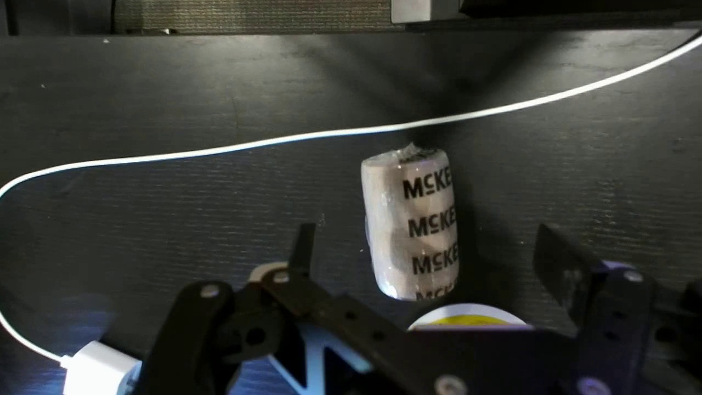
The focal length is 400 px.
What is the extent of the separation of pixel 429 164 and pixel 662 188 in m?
0.143

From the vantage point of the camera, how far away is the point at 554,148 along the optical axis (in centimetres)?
23.9

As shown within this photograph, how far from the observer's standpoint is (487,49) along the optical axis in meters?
0.233

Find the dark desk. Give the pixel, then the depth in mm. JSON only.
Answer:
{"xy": [219, 219], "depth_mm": 289}

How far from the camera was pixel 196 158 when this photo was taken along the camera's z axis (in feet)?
0.923

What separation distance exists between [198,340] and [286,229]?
194mm

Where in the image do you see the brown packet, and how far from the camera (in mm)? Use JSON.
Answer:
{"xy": [411, 225], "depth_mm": 213}

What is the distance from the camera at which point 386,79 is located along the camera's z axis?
24.7 cm

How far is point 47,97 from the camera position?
29.0 centimetres

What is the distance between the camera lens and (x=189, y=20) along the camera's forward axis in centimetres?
100.4

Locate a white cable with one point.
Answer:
(328, 133)

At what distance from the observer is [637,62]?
0.221 meters

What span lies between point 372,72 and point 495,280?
6.13 inches

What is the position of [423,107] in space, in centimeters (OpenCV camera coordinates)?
(4.3, -5.6, 24.7)

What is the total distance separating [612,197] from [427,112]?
121 millimetres

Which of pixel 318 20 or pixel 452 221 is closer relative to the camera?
pixel 452 221

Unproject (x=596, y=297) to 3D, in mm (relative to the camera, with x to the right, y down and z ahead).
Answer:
(60, 25, 100)

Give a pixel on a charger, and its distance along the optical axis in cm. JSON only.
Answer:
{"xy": [98, 371], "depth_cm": 30.8}

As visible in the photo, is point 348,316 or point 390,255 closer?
point 348,316

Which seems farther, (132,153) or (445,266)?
(132,153)

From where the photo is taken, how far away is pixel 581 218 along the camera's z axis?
24.6 centimetres
